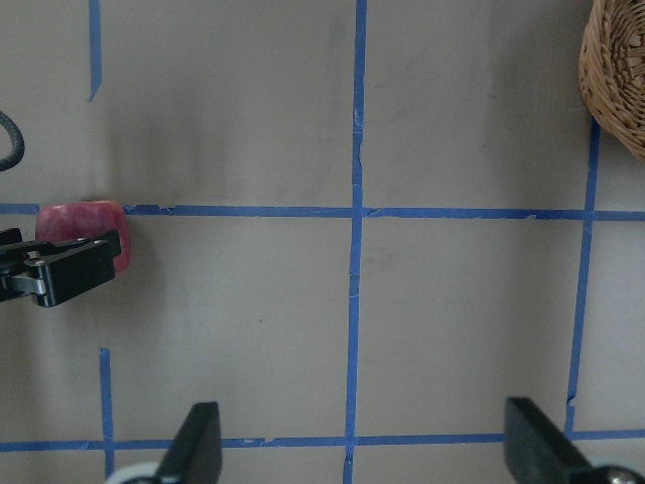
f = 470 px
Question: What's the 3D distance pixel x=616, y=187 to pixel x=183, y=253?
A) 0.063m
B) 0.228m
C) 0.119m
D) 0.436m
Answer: D)

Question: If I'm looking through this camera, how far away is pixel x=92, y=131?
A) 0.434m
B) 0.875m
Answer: A)

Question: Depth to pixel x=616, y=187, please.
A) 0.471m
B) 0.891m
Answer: A)

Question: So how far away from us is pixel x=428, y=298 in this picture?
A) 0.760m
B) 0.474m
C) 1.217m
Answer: B)

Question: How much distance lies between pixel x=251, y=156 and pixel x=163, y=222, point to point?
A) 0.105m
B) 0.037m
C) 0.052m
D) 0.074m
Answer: A)

